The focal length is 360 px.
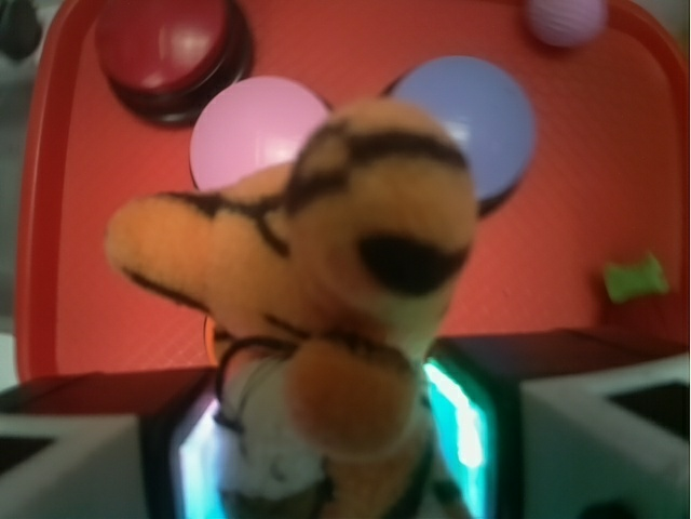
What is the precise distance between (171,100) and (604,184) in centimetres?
24.3

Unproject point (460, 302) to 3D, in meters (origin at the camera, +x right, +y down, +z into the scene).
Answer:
(0.073, 0.021, 0.195)

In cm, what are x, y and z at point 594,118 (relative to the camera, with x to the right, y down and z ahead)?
(15.3, -8.4, 19.2)

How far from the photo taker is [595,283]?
19.2 centimetres

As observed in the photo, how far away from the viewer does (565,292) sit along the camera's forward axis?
0.631ft

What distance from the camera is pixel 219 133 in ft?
0.553

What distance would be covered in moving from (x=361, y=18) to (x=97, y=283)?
216mm

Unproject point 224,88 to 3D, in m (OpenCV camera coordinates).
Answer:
(-0.056, -0.094, 0.187)

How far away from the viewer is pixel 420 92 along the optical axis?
158mm

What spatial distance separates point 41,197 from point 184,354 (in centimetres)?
12.3

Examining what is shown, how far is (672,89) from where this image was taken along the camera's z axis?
0.189 meters

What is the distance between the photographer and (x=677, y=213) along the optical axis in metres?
0.190

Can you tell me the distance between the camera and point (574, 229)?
19.2cm

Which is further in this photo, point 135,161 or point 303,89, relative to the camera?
point 135,161

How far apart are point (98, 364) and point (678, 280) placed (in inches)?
13.69

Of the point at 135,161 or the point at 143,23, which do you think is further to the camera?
the point at 135,161

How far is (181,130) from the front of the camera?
0.201m

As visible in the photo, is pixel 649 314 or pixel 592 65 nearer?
pixel 649 314

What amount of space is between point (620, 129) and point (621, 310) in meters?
0.106

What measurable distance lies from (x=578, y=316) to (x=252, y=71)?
0.754ft

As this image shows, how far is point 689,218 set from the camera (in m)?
0.187
